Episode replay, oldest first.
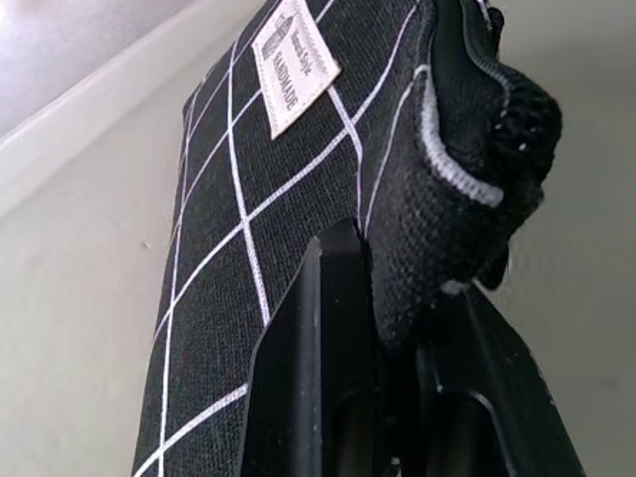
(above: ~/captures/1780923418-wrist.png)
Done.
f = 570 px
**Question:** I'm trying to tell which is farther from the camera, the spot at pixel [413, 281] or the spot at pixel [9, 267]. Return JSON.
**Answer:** {"result": "spot at pixel [9, 267]"}

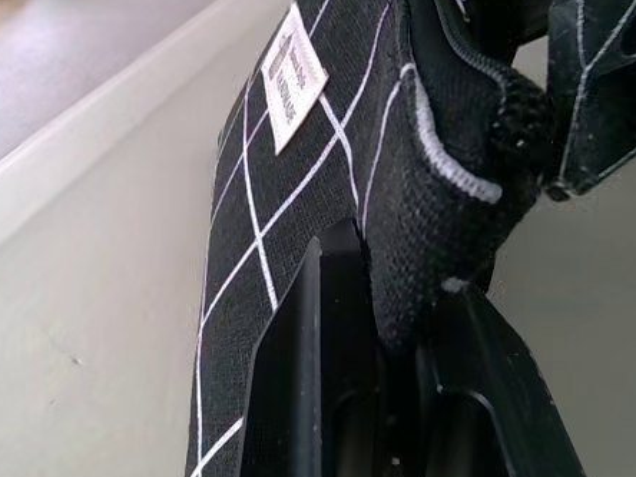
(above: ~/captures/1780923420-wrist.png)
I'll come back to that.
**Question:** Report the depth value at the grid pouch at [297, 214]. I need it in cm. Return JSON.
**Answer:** {"result_cm": 12.6}

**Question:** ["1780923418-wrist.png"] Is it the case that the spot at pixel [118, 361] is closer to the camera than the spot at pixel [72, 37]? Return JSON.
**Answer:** {"result": true}

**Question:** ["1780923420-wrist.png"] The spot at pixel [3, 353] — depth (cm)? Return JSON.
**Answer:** {"result_cm": 16.1}

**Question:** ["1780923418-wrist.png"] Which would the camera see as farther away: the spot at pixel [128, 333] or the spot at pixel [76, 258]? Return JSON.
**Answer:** {"result": "spot at pixel [76, 258]"}

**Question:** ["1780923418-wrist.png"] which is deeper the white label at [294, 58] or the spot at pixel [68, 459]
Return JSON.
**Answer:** {"result": "white label at [294, 58]"}

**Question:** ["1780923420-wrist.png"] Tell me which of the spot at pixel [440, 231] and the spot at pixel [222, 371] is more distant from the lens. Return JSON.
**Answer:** {"result": "spot at pixel [222, 371]"}

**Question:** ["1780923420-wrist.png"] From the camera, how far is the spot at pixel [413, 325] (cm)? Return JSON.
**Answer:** {"result_cm": 6.7}

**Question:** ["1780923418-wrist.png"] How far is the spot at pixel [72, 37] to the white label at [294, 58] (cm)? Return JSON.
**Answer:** {"result_cm": 23.3}

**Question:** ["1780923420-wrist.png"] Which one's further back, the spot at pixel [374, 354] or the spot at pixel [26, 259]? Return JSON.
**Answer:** {"result": "spot at pixel [26, 259]"}

